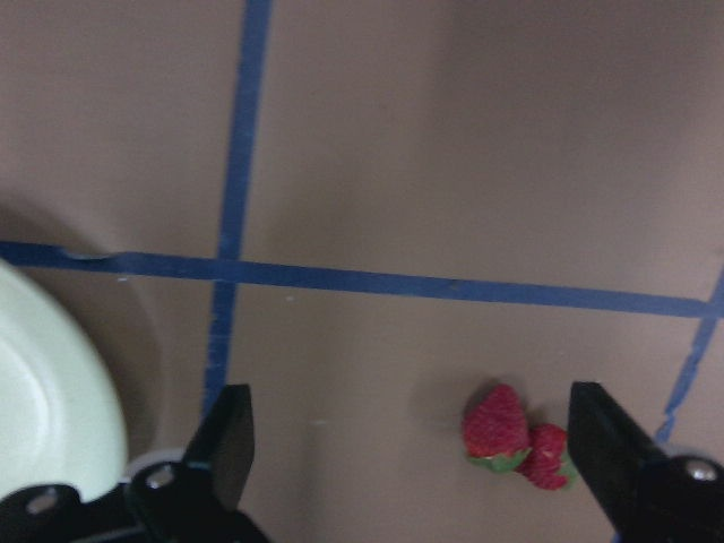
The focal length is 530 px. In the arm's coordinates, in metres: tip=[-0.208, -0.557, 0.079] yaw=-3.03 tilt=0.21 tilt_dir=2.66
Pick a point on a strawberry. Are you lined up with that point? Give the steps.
Strawberry: at (496, 438)
Where the gripper would land: (369, 300)
Gap right in the image ≈ 0.053 m
Gap up in the image ≈ -0.063 m
Image right, in the arm's axes = (cos(yaw), sin(yaw)) = (cos(-3.03), sin(-3.03)) = (-0.994, -0.111)
Image up, in the arm's axes = (-sin(yaw), cos(yaw)) = (0.111, -0.994)
Move = gap right · image right + gap up · image up = 0.053 · (-0.994, -0.111) + (-0.063) · (0.111, -0.994) = (-0.060, 0.057) m
Target = tip + move = (-0.208, -0.557) + (-0.060, 0.057) = (-0.268, -0.500) m
Distance to move = √((-0.060)² + 0.057²) = 0.083 m
Lined up (within 0.02 m)? 0.083 ≥ 0.02, so no
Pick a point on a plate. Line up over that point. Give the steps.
Plate: at (61, 417)
Where the gripper would land: (369, 300)
Gap right in the image ≈ -0.133 m
Gap up in the image ≈ -0.039 m
Image right, in the arm's axes = (cos(yaw), sin(yaw)) = (cos(-3.03), sin(-3.03)) = (-0.994, -0.111)
Image up, in the arm's axes = (-sin(yaw), cos(yaw)) = (0.111, -0.994)
Move = gap right · image right + gap up · image up = -0.133 · (-0.994, -0.111) + (-0.039) · (0.111, -0.994) = (0.128, 0.054) m
Target = tip + move = (-0.208, -0.557) + (0.128, 0.054) = (-0.080, -0.503) m
Distance to move = √(0.128² + 0.054²) = 0.139 m
Already lined up (within 0.02 m)? 0.139 ≥ 0.02, so no
